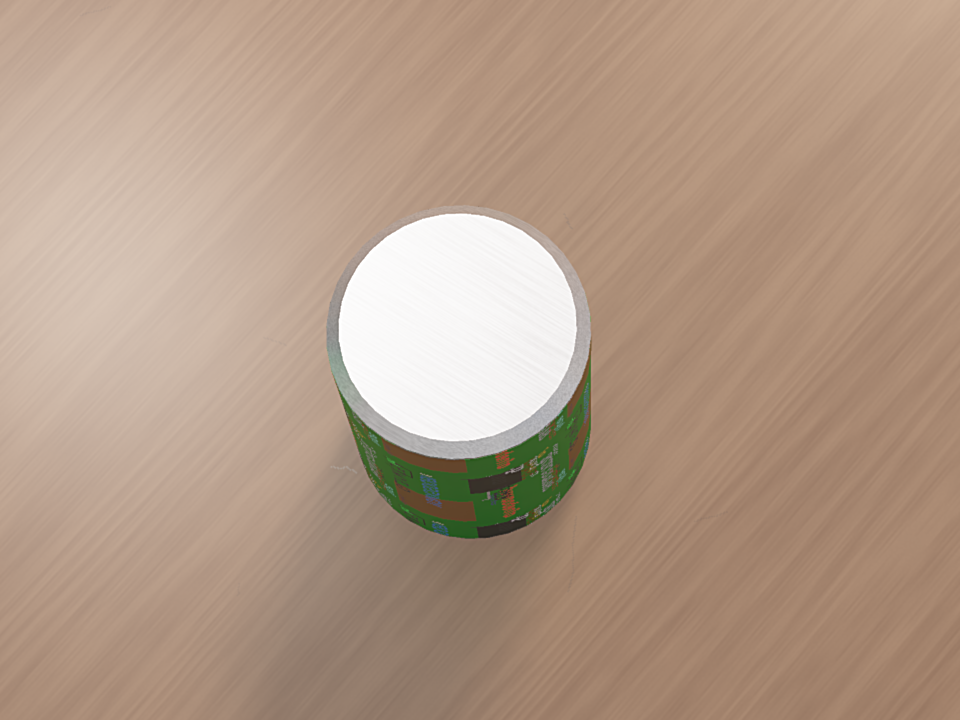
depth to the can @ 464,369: 72.9 cm
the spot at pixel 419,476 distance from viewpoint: 75.4 cm
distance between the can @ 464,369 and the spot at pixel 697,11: 20.3 cm
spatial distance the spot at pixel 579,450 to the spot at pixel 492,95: 13.6 cm
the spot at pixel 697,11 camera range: 87.5 cm
